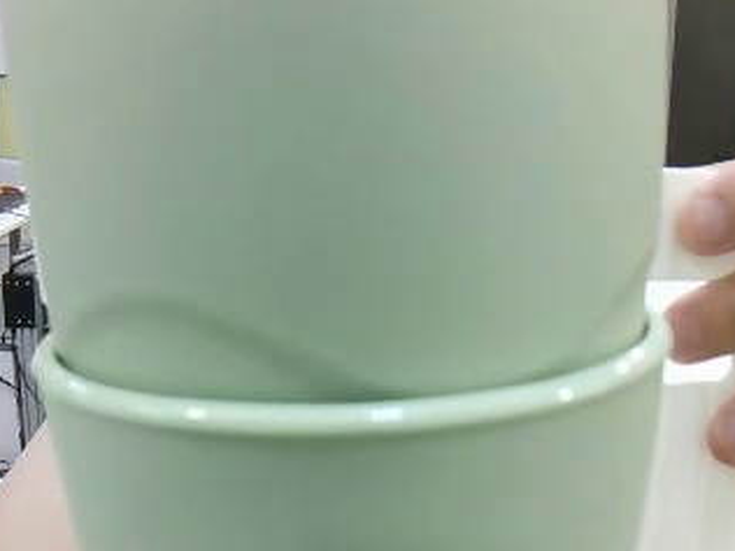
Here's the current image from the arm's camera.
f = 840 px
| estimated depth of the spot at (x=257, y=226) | 7 cm |
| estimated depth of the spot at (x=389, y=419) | 7 cm |
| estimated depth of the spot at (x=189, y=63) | 7 cm |
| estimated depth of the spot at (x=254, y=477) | 7 cm |
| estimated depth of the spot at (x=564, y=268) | 8 cm |
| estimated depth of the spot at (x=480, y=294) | 7 cm |
